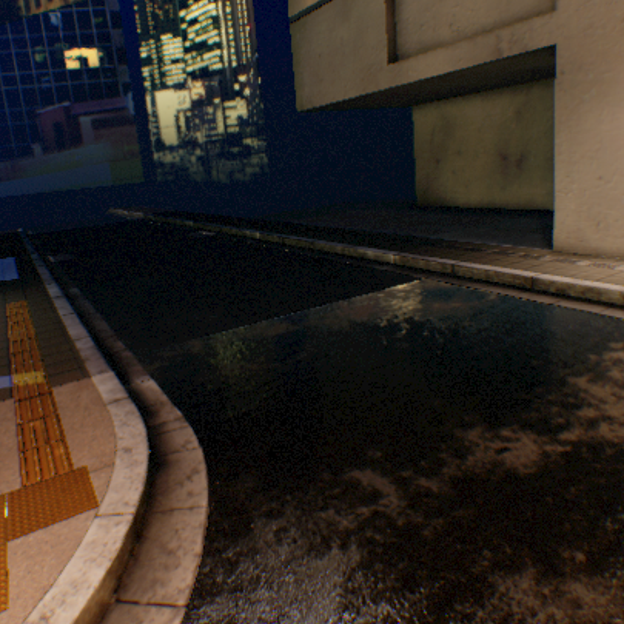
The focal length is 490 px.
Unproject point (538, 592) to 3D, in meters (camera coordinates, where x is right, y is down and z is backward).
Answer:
(1.05, 1.31, -2.64)

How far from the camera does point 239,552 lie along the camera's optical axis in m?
2.92

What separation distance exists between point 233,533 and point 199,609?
512mm

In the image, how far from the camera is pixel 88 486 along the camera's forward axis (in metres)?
3.17

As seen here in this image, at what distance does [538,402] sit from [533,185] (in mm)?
10777

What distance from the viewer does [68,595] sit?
7.86ft

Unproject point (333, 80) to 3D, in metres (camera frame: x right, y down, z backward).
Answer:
(0.52, -5.94, -12.13)

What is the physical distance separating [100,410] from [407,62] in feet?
30.6

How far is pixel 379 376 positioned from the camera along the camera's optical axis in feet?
16.3

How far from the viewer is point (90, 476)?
3258 millimetres

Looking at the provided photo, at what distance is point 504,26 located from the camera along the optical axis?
8.54 metres

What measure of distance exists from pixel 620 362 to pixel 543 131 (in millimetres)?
9867

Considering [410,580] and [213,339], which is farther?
[213,339]

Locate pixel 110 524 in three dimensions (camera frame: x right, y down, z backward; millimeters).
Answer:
(-1159, 1190, -2839)

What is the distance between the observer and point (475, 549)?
2899 millimetres

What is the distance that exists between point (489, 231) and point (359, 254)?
296cm

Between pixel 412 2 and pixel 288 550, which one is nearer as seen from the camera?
pixel 288 550

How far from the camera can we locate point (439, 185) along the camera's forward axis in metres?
16.0

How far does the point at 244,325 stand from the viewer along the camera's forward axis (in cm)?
671

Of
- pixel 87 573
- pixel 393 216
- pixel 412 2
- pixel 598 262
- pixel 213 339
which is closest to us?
pixel 87 573

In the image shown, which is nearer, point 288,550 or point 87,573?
point 87,573

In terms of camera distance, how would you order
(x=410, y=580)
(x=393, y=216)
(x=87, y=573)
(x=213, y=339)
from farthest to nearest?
(x=393, y=216) > (x=213, y=339) > (x=410, y=580) > (x=87, y=573)

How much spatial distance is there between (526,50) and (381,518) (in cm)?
803
